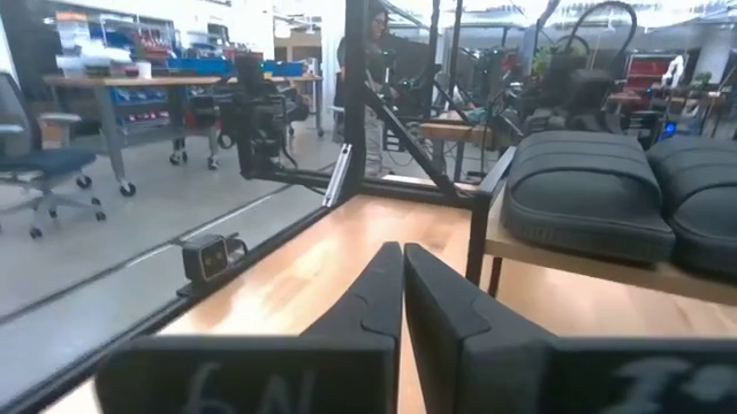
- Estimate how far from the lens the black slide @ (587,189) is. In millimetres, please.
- 234 mm.
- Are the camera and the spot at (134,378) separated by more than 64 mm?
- Nope.
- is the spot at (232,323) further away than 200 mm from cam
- Yep.
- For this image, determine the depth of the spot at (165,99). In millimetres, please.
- 3861 mm.
